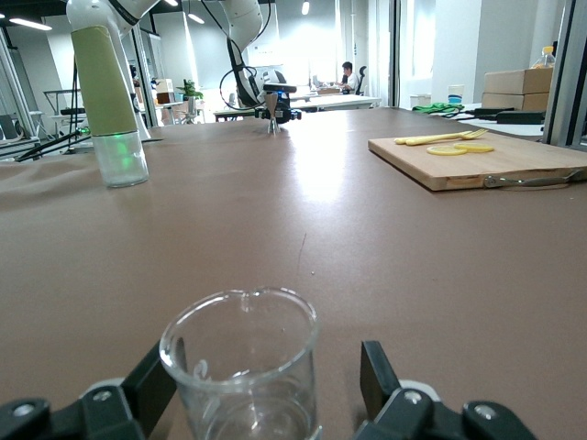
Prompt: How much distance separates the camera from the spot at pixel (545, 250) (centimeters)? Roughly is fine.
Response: Somewhere near 26 centimeters.

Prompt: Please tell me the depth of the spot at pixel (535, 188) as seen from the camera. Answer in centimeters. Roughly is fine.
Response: 40 centimeters.

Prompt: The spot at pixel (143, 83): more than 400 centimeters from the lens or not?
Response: No.

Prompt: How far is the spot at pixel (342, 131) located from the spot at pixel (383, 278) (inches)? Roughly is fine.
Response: Best guess: 32 inches.

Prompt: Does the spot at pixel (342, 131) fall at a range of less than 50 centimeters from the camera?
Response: No.

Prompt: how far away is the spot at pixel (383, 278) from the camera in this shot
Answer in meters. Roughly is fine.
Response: It's 0.24 meters away.

